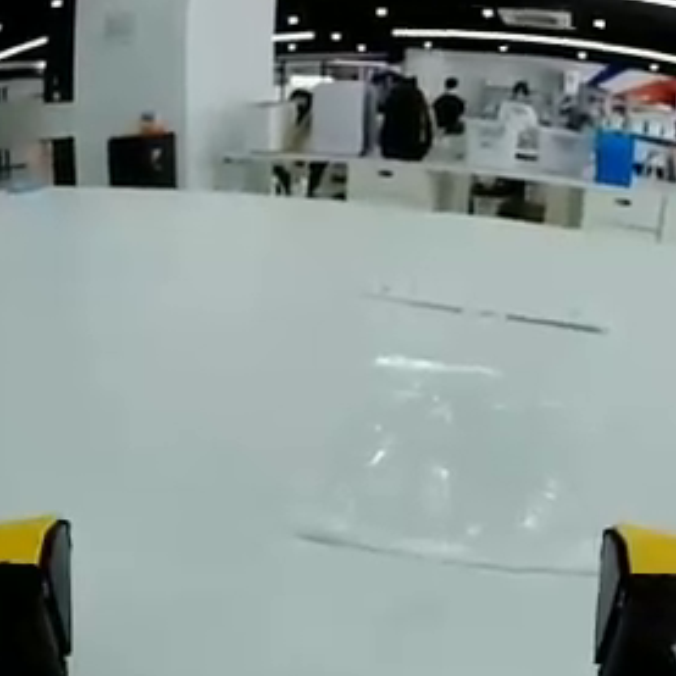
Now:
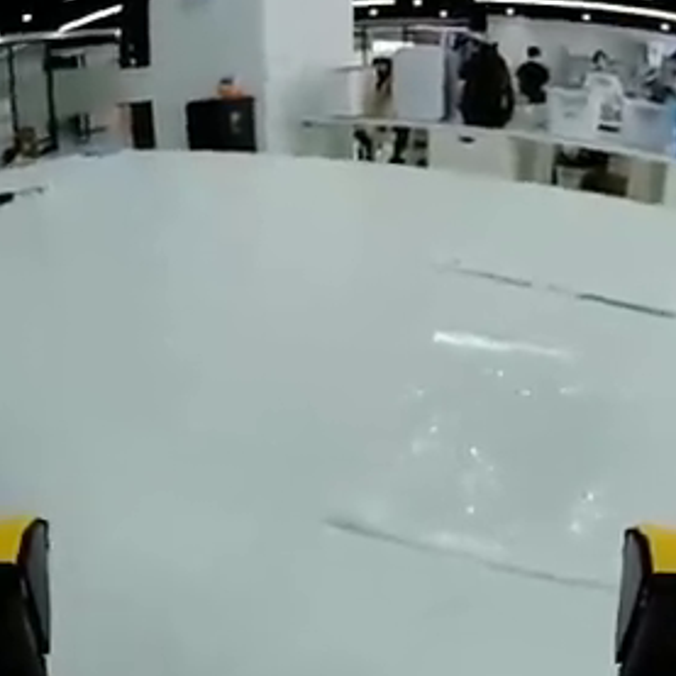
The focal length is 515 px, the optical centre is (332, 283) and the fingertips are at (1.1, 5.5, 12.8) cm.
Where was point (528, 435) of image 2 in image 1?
[476, 447]
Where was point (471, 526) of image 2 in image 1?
[431, 531]
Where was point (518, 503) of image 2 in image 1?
[475, 508]
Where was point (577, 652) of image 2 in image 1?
[546, 641]
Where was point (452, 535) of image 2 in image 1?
[413, 540]
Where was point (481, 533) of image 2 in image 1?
[442, 536]
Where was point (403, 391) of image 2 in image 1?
[351, 413]
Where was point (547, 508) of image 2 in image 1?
[504, 511]
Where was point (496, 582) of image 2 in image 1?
[462, 579]
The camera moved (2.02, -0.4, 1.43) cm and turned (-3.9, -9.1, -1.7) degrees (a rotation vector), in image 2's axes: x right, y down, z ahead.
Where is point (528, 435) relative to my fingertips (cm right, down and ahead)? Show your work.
In image 1: (476, 447)
Lens distortion: too large to triangulate
Depth ≈ 30.5 cm
Right of the camera ≈ 12.6 cm
Down from the camera ≈ 9.8 cm
Offset = (right, down, depth) − fingertips = (12.6, 9.8, 30.5) − (1.1, 5.5, 12.8) = (11.5, 4.3, 17.7) cm
Between the fingers? no
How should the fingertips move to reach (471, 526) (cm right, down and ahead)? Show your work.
In image 1: (431, 531)
Lens distortion: too large to triangulate
Depth ≈ 23.7 cm
Right of the camera ≈ 7.2 cm
Down from the camera ≈ 12.5 cm
Offset = (right, down, depth) − fingertips = (7.2, 12.5, 23.7) − (1.1, 5.5, 12.8) = (6.1, 7.0, 10.9) cm
Between the fingers? no
